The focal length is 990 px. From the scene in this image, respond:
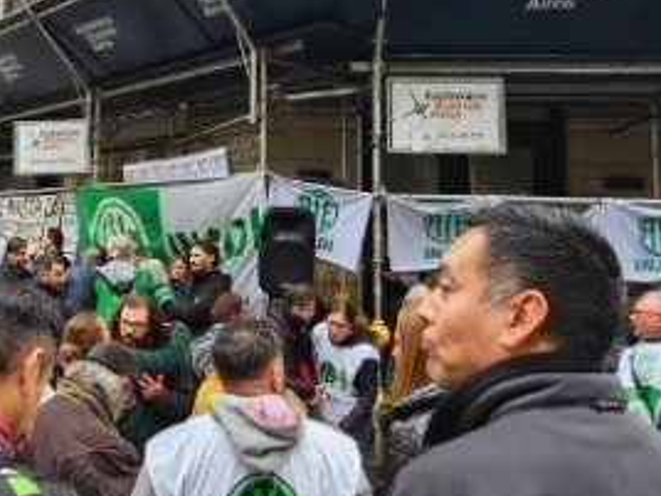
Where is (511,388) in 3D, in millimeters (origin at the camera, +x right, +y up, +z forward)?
(259, -201, 1497)

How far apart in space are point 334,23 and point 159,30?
2.31 m

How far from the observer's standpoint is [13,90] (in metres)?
12.9

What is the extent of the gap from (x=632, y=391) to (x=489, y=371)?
384cm

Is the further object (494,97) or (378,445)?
(494,97)

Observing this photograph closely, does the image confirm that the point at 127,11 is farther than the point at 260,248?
Yes

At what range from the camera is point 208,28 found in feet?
31.5

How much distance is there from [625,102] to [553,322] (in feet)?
31.2

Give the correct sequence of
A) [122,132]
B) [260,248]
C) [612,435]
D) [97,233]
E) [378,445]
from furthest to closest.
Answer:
[122,132] > [97,233] > [260,248] > [378,445] > [612,435]

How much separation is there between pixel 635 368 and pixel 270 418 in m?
2.71

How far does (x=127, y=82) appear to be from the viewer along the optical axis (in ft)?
36.8

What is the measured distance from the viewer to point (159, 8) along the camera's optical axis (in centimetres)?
979

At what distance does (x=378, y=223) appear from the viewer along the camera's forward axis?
8.42 m

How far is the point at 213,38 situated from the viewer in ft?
31.8

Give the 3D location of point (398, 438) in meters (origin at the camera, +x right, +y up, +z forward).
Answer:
(0.22, -0.64, 3.51)

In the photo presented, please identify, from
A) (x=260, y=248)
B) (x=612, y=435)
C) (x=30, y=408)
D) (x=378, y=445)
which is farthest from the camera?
(x=260, y=248)

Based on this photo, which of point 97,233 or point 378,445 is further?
point 97,233

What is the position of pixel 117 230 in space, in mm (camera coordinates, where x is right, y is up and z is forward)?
(-2104, 167, 9631)

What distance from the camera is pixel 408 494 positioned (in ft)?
4.52

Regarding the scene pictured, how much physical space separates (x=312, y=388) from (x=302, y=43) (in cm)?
402

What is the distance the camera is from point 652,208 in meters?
8.73

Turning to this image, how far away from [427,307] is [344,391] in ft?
16.0

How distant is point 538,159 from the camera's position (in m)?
11.2
